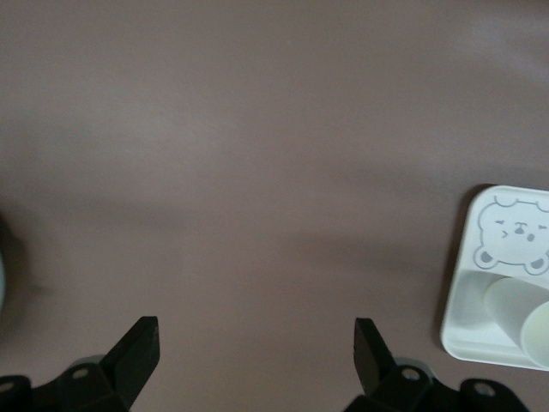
The Euclidean distance from the gripper fingertips to the cup located at <508, 303> is three hundred thirty-five millimetres.
The Euclidean distance from the gripper fingertips to the tray located at <461, 319> is three hundred fifty-eight millimetres.
